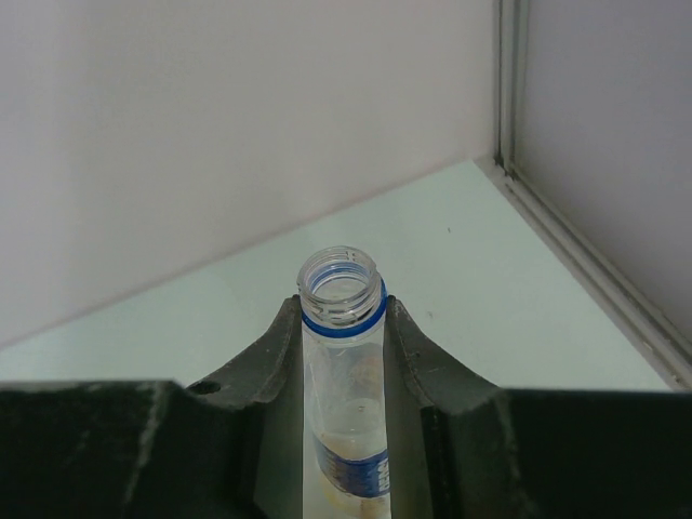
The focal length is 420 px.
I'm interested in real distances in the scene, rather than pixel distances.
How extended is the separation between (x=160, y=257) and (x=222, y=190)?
15.2 cm

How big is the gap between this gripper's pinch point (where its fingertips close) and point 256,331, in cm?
43.3

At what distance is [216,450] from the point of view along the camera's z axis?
0.050 meters

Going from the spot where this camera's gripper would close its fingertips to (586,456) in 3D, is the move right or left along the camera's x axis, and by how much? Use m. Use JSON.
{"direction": "right", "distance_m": 0.019}

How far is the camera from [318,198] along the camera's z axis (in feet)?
2.135

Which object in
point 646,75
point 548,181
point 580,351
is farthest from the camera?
point 548,181

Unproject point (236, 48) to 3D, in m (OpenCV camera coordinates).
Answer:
(-0.129, -0.240, 0.471)

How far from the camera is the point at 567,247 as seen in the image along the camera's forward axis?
523 mm

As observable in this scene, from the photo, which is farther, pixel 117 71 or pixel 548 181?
pixel 548 181

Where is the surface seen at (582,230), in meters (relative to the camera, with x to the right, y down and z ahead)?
(0.303, -0.041, 0.550)

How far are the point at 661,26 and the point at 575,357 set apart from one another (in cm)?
30.9

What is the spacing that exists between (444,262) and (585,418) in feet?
1.724

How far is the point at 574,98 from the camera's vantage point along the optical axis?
0.486m

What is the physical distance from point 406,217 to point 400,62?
206 millimetres

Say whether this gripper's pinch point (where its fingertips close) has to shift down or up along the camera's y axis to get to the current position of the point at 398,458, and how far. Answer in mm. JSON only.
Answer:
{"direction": "down", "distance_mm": 26}

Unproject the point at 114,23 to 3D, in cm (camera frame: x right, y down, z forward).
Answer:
(-24.0, -24.2, 42.3)

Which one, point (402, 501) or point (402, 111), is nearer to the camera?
point (402, 501)

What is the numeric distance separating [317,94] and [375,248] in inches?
8.49

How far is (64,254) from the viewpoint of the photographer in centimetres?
59.0

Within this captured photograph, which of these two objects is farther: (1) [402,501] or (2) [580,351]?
(2) [580,351]

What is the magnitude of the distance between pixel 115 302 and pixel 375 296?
0.659m

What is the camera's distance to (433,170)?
677 millimetres

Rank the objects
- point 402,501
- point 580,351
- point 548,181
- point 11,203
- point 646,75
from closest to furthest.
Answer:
point 402,501 < point 646,75 < point 580,351 < point 11,203 < point 548,181

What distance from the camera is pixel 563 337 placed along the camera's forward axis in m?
0.449

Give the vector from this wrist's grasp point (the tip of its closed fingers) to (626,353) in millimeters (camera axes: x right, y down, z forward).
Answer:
(280, 75, 274)

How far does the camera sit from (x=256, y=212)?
2.083 feet

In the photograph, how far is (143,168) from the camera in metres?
0.537
